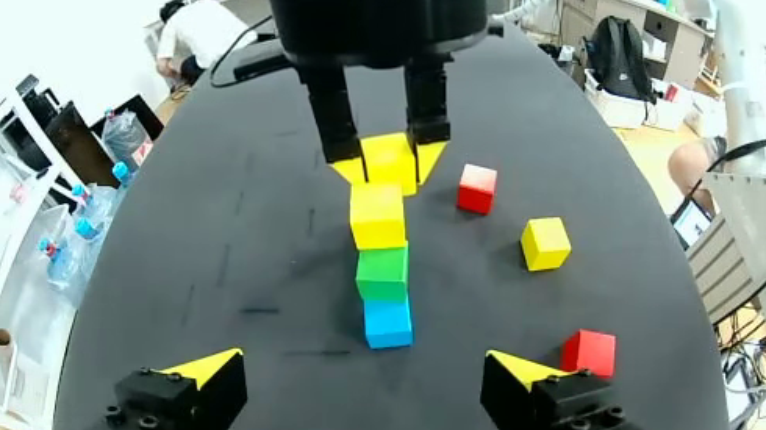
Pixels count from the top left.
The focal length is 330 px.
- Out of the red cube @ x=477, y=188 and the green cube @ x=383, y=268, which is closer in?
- That's the green cube.
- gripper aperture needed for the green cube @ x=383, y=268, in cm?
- I'd say 3.0 cm.
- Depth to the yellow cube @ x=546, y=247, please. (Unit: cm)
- The depth is 21.8 cm.
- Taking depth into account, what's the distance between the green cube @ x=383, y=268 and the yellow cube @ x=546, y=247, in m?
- It's about 0.126 m.
